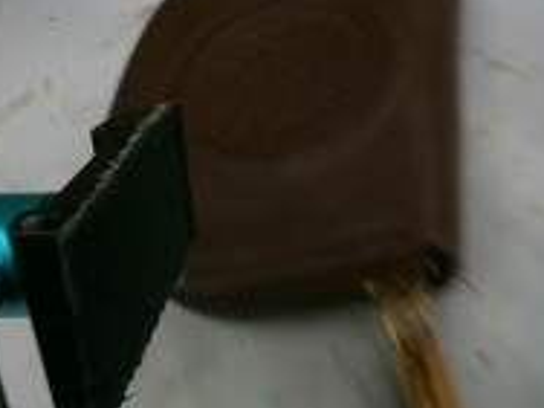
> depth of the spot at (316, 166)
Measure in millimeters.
130 millimeters.
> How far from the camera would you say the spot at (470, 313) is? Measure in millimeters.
127 millimeters.
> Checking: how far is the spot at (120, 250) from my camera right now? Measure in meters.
0.088 meters.
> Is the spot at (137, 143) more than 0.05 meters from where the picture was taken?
Yep.
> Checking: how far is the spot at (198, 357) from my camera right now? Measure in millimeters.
144 millimeters.
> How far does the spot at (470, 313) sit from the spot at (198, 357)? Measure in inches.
2.4 inches.
